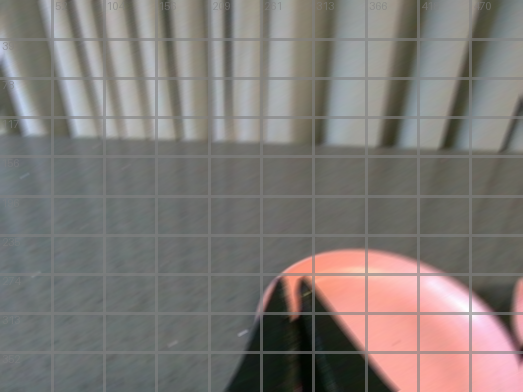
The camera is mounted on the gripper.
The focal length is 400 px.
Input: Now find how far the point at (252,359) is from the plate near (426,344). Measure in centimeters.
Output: 30.8 centimeters
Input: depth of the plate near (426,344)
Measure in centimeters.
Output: 32.9 centimeters
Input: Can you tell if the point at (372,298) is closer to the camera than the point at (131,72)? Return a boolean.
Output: True
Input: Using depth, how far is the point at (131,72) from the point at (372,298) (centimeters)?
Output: 50.9 centimeters
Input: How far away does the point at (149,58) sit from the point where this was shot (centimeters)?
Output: 62.2 centimeters
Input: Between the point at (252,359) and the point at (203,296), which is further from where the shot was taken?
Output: The point at (203,296)
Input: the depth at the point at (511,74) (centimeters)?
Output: 61.4 centimeters
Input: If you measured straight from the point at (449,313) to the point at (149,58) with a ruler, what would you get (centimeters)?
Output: 54.4 centimeters
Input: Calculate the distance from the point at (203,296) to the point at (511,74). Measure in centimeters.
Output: 57.2 centimeters
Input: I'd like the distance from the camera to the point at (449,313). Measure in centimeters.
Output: 35.3 centimeters
